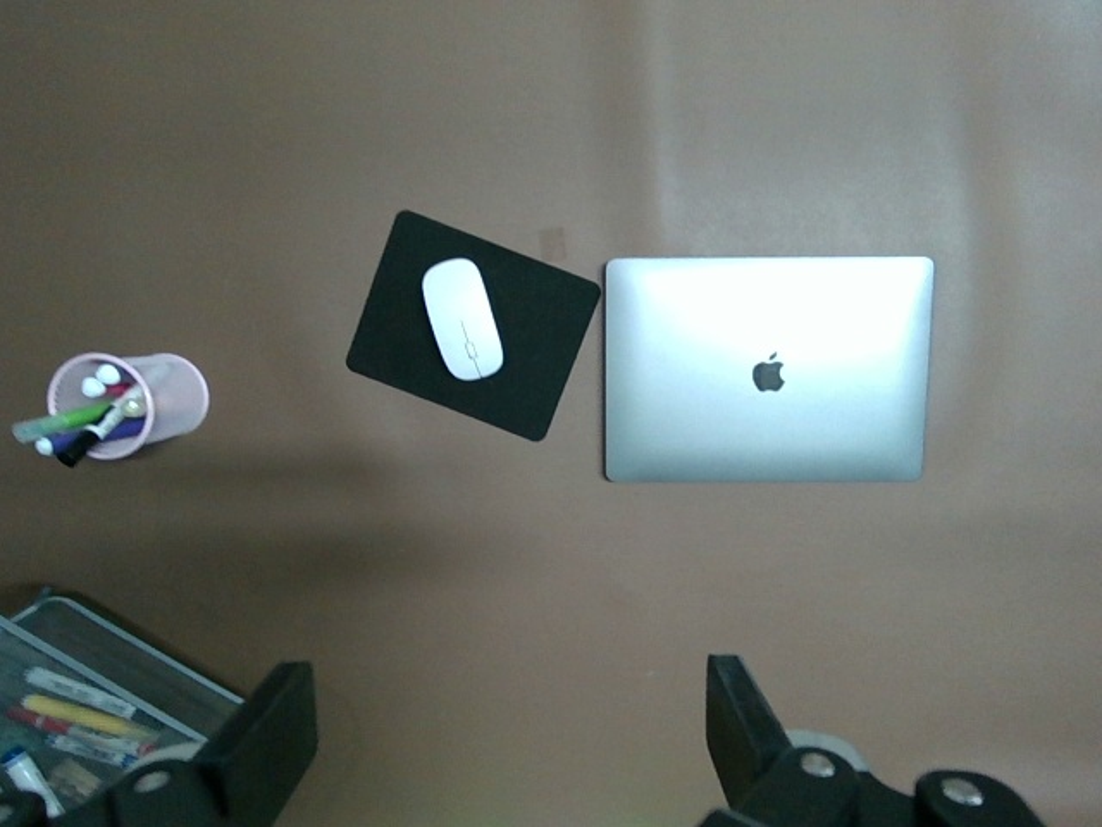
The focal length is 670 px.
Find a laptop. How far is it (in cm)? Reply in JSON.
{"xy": [755, 369], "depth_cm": 62.6}
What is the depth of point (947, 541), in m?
0.65
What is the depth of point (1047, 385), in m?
0.62
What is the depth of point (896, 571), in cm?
65.3
